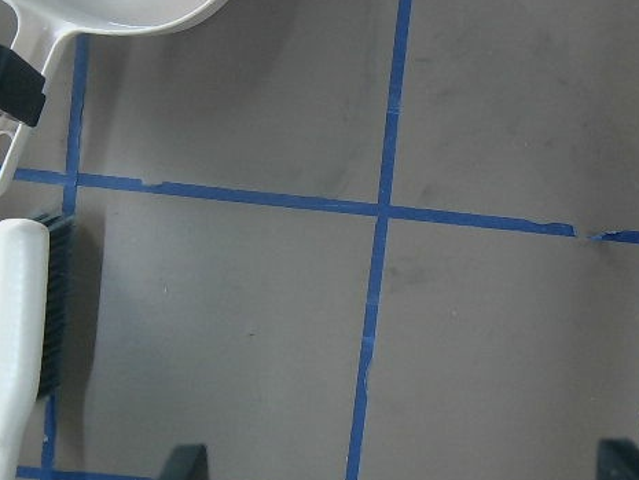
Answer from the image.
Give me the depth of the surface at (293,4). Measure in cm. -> 48.6 cm
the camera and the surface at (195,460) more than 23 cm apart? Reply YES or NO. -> NO
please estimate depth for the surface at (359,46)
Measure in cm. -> 48.7 cm
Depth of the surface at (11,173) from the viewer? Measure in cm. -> 43.7 cm
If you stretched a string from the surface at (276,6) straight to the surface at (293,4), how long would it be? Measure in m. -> 0.013 m
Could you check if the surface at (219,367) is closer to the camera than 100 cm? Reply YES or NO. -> YES
